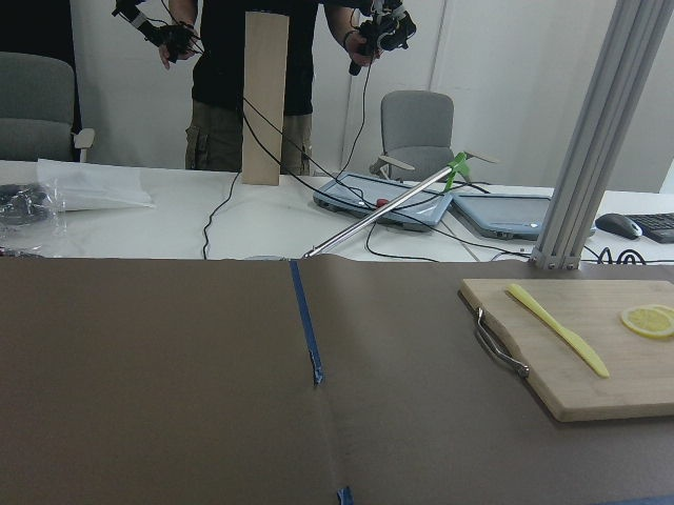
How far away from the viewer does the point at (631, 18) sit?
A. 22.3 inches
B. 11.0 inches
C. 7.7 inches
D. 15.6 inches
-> A
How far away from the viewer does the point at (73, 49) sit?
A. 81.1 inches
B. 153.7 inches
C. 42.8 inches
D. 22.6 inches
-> A
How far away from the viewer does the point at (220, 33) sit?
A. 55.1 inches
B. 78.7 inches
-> A
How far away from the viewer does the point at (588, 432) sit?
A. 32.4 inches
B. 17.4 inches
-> B
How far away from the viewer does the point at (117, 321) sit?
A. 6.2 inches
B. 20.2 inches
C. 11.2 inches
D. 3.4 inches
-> B
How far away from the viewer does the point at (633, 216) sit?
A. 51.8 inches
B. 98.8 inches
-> A
